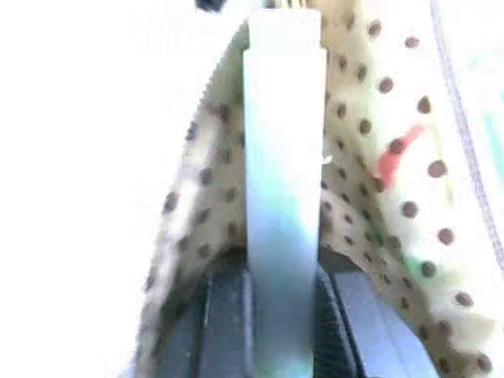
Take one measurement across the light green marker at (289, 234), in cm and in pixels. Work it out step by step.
Physical span ≈ 1.5 cm
Opposite edges: (247, 234), (319, 234)
Apparent span = 319 − 247 = 72 px
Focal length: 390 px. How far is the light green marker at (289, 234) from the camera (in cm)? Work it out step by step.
Distance = focal length × physical span ÷ apparent span = 390 × 1.5 ÷ 72 = 8.1 cm
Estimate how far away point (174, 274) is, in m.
0.080
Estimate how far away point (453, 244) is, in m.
0.076
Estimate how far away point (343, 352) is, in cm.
6.3
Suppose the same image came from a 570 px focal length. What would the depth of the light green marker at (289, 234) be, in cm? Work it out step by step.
Distance = focal length × physical span ÷ apparent span = 570 × 1.5 ÷ 72 = 11.9 cm
